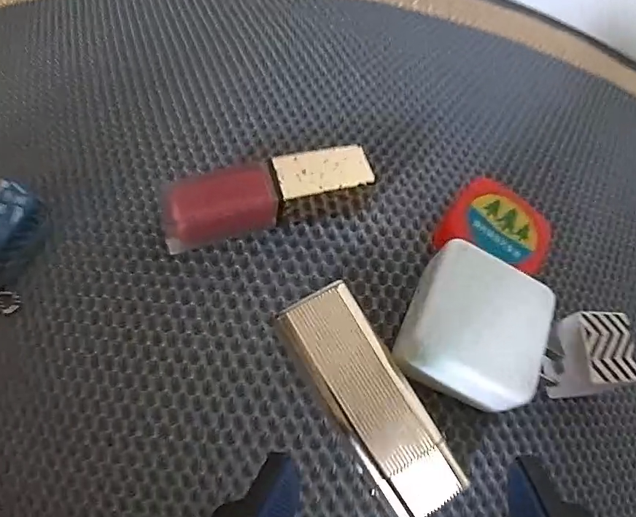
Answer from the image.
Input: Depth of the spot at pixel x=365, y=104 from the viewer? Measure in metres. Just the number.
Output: 0.212
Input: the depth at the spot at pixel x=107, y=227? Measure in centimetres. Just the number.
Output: 16.8
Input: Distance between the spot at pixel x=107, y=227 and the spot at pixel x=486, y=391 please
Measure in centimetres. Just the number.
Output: 15.6
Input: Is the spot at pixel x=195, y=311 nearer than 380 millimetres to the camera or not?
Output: yes
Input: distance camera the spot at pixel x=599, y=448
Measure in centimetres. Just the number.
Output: 15.0
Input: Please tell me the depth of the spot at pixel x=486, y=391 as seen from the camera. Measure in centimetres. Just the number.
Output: 13.6
